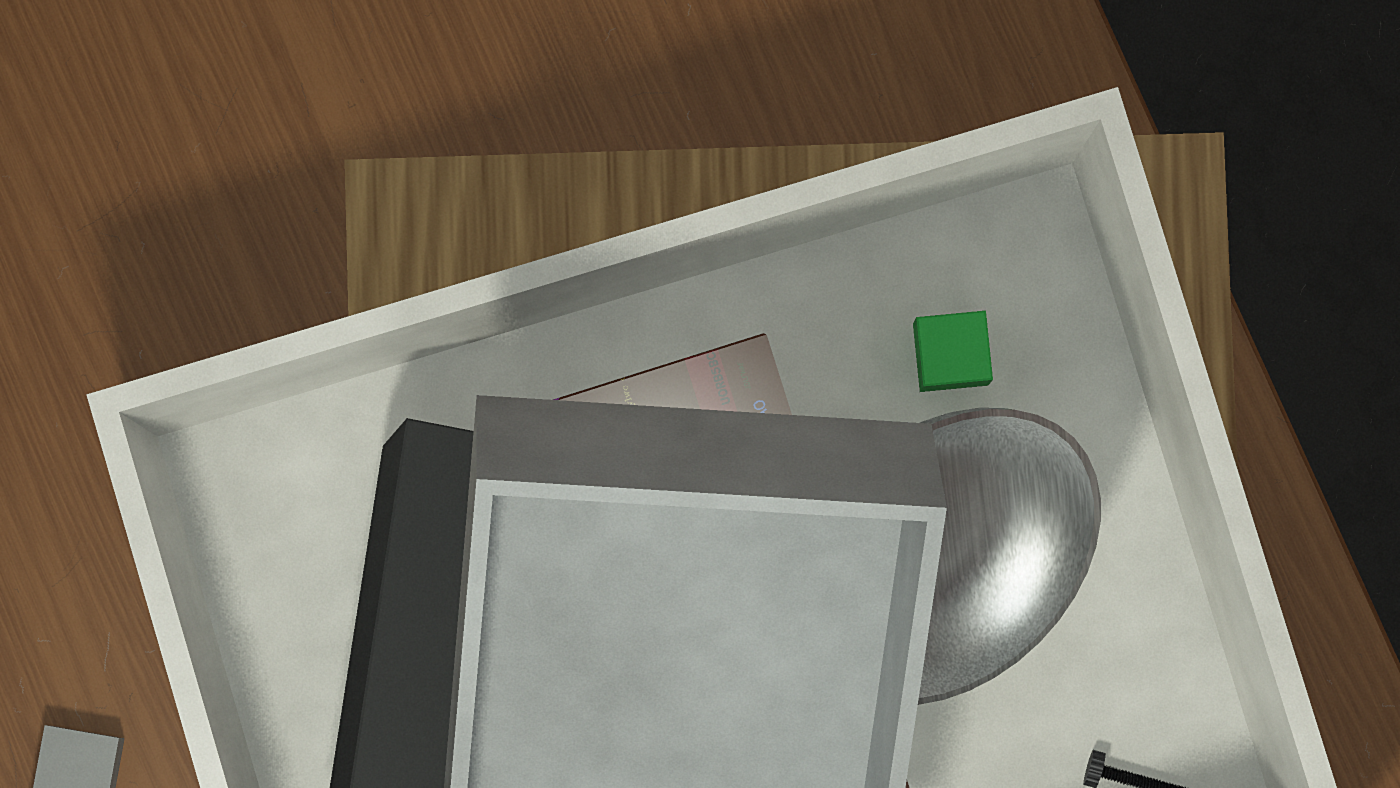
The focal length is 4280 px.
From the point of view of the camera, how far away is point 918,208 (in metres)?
1.708

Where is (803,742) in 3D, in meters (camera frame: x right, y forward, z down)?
(0.038, 1.575, 0.128)

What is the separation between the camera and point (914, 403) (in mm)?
1704

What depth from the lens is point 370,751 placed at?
1591mm

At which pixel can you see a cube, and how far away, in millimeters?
(952, 351), 1678 millimeters

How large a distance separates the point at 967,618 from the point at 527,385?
0.210 m

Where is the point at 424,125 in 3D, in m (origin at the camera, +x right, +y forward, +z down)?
(-0.110, 1.716, -0.108)

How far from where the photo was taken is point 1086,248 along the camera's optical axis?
171.0 cm

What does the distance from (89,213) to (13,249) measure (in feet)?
0.110

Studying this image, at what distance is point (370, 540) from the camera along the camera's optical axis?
1655mm

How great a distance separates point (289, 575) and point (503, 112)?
20.4 centimetres

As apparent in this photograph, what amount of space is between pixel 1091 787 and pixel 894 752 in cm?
20.0

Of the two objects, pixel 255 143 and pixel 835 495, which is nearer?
pixel 835 495

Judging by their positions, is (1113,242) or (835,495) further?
(1113,242)

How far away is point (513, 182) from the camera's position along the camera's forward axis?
5.622 feet

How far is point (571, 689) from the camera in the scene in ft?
5.113

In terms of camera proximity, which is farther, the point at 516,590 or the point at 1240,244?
the point at 1240,244

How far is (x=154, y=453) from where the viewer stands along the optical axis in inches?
65.75
